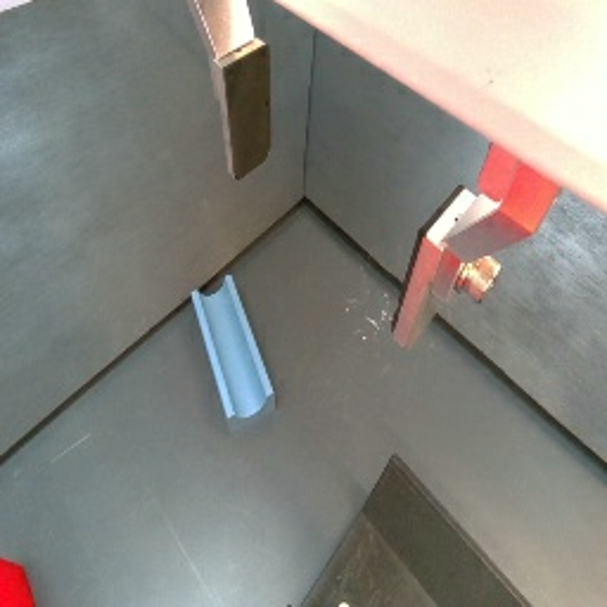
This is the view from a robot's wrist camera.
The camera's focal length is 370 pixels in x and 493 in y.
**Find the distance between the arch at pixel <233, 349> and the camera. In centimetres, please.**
31.5 centimetres

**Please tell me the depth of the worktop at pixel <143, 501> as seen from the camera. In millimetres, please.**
269 millimetres

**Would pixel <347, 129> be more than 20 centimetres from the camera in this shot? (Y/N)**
Y

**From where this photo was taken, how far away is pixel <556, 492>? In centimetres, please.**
27.4 centimetres

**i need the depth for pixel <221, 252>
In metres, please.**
0.361 metres

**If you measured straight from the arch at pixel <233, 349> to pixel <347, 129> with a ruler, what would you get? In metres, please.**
0.208 metres

